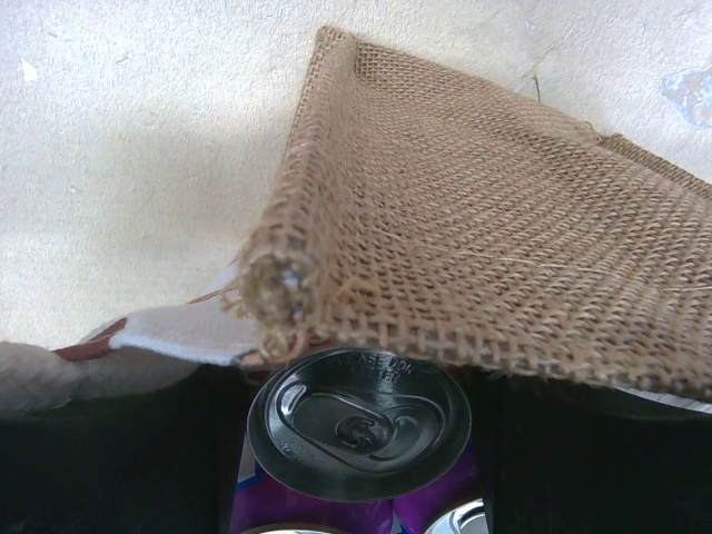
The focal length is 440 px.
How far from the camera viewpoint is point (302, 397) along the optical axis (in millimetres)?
103

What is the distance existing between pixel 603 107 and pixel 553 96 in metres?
0.024

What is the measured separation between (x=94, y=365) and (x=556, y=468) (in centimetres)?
8.0

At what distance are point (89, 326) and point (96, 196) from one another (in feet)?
0.238

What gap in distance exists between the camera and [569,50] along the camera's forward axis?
0.174m

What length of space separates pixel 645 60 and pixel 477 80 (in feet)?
0.236

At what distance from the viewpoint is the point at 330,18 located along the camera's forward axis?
0.533 feet

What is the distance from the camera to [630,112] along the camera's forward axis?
18.8 cm

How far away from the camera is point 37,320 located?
21.7 centimetres

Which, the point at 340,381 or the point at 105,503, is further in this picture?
the point at 340,381

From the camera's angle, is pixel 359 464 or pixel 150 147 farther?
pixel 150 147

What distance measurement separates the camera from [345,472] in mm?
109

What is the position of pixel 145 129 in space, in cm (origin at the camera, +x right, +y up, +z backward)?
(-8.9, 5.8, -17.7)

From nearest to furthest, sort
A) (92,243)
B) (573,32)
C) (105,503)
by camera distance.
(105,503) → (573,32) → (92,243)

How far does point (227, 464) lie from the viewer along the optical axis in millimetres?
104

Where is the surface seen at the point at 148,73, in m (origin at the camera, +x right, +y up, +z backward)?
(-0.083, 0.077, -0.167)

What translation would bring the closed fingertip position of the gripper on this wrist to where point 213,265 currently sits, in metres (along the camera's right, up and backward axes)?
(-0.071, 0.019, -0.060)

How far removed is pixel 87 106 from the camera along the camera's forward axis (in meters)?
0.171

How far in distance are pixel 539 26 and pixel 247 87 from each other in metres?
0.117

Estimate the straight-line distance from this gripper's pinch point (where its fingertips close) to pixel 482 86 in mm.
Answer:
104

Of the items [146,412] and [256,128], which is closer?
[146,412]

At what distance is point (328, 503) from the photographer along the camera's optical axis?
12.7 cm

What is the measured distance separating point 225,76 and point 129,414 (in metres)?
0.145

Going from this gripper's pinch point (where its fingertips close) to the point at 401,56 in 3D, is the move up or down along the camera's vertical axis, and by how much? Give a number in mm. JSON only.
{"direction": "up", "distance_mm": 99}

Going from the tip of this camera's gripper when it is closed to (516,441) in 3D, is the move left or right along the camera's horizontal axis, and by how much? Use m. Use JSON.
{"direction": "right", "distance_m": 0.032}

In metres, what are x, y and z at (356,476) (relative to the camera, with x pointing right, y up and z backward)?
(-0.002, -0.051, -0.109)

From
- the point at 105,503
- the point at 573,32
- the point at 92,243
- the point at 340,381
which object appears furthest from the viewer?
the point at 92,243
